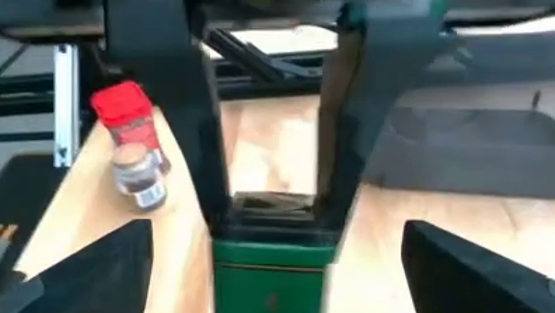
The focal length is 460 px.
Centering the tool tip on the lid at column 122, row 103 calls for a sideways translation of 11.6 centimetres to the left.
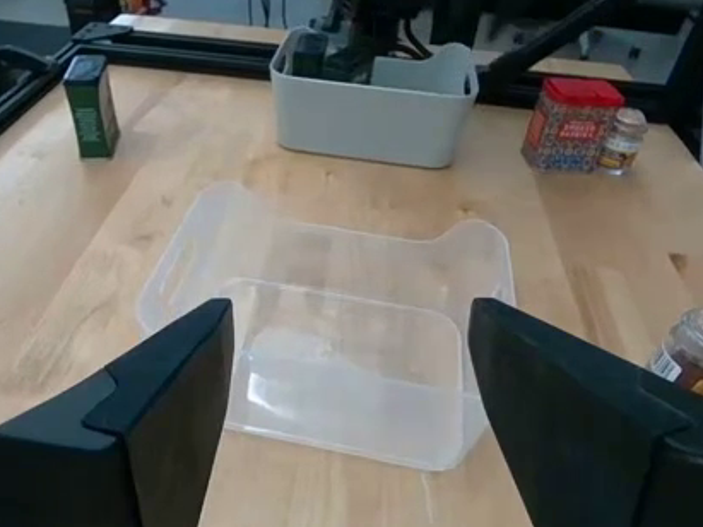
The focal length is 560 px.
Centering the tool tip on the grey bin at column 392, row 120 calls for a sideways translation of 7.7 centimetres to the right.
